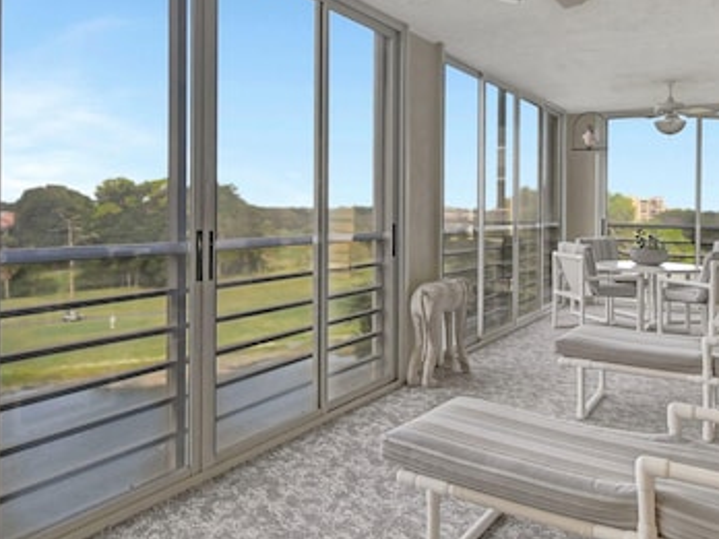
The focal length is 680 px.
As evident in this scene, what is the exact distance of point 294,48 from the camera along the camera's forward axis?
340 centimetres

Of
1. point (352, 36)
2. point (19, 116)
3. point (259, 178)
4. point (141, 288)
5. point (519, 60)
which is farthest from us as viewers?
point (519, 60)

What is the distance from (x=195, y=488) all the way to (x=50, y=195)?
1.31 meters

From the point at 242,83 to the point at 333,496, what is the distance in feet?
6.03

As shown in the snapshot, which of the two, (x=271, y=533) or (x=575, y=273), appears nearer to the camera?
(x=271, y=533)

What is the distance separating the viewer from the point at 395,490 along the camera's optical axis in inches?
110

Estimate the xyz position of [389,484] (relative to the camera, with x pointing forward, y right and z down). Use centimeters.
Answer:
(287, 13, 88)

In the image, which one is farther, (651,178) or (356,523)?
(651,178)

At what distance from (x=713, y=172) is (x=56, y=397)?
7387 millimetres

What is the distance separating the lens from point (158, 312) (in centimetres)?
275

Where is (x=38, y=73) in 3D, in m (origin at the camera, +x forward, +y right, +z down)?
(2.30, -1.08, -0.67)

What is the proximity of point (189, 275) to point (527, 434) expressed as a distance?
1.49 metres

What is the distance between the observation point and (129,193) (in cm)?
261

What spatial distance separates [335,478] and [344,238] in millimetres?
1437

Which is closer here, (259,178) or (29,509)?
(29,509)

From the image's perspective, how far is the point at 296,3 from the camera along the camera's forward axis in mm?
3386

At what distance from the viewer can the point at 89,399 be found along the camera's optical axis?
2561mm

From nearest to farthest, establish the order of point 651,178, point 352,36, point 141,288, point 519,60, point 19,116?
1. point 19,116
2. point 141,288
3. point 352,36
4. point 519,60
5. point 651,178

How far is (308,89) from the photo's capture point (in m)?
3.51

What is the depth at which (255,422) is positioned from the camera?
3292 millimetres

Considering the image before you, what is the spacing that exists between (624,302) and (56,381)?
669cm

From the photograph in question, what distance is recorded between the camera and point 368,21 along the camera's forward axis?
396 cm

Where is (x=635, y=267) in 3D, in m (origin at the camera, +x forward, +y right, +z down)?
(5.78, 2.38, -0.03)
